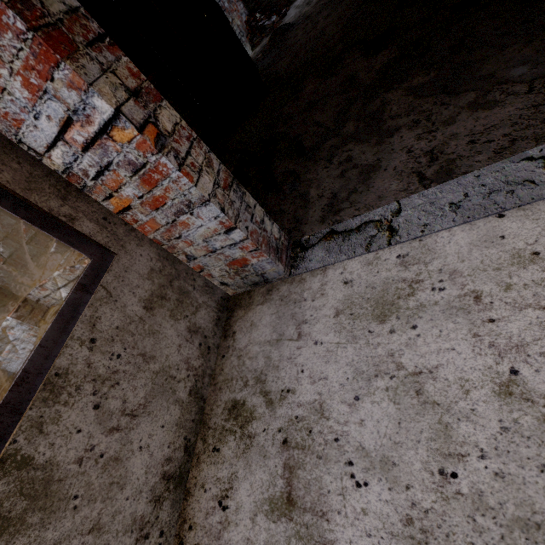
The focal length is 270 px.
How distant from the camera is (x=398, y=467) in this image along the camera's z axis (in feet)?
3.00

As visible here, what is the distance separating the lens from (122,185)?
128 centimetres

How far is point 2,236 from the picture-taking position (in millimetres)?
1724

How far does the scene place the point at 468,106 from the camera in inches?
63.2

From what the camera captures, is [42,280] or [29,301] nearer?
[42,280]

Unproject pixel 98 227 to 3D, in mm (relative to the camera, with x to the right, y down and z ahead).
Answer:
(-862, -221, 1350)

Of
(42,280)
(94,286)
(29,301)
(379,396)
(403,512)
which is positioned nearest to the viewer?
(403,512)

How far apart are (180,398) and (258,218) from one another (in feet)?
3.57

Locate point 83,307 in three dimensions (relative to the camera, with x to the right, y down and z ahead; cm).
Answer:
(-85, 16, 122)

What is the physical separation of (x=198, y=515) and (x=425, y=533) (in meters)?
0.96

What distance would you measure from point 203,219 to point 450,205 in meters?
1.22

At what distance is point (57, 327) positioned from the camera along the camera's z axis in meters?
1.12

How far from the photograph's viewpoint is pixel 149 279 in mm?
1501

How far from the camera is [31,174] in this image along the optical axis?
1180 mm

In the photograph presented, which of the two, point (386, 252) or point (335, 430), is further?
point (386, 252)

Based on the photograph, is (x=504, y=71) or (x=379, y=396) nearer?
(x=379, y=396)

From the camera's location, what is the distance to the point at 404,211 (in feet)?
4.80

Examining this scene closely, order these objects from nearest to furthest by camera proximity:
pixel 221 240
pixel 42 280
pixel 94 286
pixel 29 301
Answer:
pixel 94 286 → pixel 221 240 → pixel 42 280 → pixel 29 301

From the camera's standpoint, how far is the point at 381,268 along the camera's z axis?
4.50ft

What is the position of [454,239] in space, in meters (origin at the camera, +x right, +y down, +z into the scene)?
(0.82, -0.15, 1.23)

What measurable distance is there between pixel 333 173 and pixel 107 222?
1543 millimetres

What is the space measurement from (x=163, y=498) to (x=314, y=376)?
2.94 feet

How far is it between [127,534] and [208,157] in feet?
5.56
